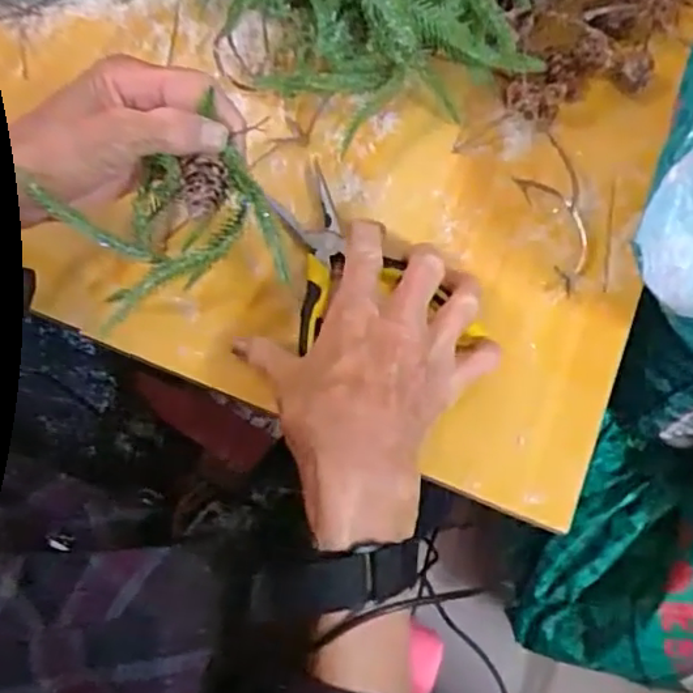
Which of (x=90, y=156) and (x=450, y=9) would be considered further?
(x=450, y=9)

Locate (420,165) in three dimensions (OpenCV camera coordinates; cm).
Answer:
(4.7, -11.5, 46.5)

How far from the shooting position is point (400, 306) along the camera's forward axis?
0.374 m

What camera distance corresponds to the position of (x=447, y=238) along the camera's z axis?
448 mm

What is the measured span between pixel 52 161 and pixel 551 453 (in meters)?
0.294

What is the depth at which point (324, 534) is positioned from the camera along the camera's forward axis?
0.315m

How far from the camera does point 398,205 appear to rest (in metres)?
0.457

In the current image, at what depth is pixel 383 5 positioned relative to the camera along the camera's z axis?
1.341 ft

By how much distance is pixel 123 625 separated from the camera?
363 mm

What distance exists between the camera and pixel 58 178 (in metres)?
0.344

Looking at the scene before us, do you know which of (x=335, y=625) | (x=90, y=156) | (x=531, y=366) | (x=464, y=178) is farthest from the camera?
(x=464, y=178)

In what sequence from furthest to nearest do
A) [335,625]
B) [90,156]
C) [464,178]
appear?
[464,178]
[90,156]
[335,625]

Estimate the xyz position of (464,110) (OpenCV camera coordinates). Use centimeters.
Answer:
(7.7, -15.3, 47.5)

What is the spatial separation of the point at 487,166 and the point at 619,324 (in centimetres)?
12.7

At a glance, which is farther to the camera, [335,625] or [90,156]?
[90,156]

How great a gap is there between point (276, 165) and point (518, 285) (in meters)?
0.169

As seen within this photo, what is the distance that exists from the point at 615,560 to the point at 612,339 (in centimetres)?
34.8

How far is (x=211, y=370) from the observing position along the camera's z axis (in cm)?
42.1

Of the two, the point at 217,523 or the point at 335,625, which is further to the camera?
the point at 217,523

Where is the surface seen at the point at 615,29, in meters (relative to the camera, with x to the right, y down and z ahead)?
(0.176, -0.207, 0.479)

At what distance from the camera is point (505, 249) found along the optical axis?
0.447m

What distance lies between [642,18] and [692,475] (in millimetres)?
420

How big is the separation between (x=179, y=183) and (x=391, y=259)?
0.137 metres
